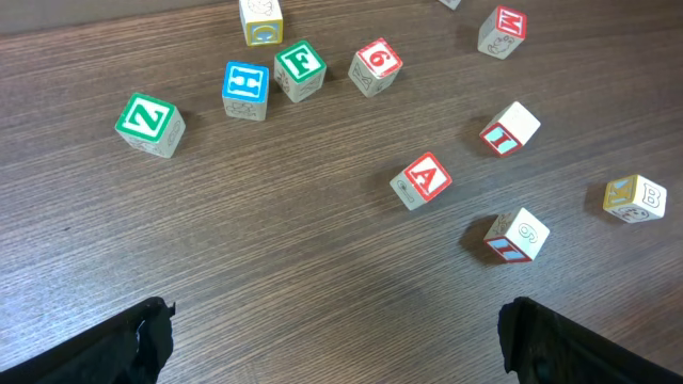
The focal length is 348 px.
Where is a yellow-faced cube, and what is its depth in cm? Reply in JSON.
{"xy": [634, 200], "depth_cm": 28.9}
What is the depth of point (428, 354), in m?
0.252
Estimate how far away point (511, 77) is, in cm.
33.6
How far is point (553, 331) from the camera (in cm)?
7.7
